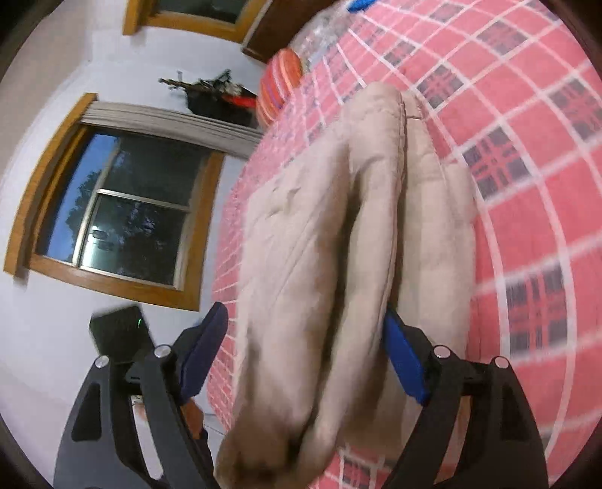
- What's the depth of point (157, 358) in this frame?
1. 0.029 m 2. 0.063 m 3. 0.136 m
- 2. 0.063 m
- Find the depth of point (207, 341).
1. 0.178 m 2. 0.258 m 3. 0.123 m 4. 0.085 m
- 4. 0.085 m
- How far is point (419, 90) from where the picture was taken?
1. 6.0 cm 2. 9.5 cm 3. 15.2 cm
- 3. 15.2 cm
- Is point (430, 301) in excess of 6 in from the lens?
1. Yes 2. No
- 2. No
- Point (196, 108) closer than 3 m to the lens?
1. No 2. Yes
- 2. Yes
